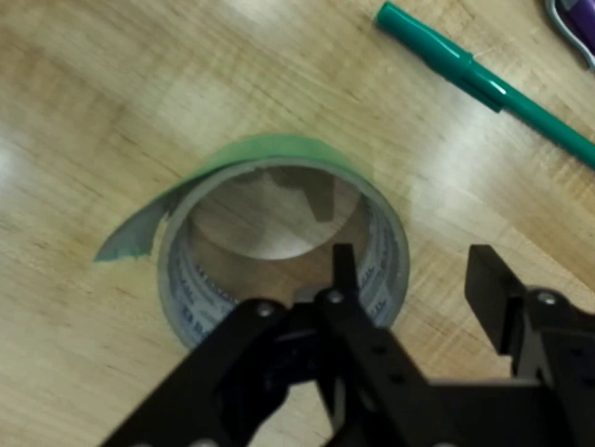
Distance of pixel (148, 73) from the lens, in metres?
It's 0.173 metres away.
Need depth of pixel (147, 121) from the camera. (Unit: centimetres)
It's 17.8 centimetres away.
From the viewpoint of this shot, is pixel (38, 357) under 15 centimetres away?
no
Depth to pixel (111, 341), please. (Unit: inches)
The camera is 8.2 inches from pixel (111, 341).
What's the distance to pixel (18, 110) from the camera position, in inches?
6.9 inches.
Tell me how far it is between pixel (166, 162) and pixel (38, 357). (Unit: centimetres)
It's about 10.5 centimetres.
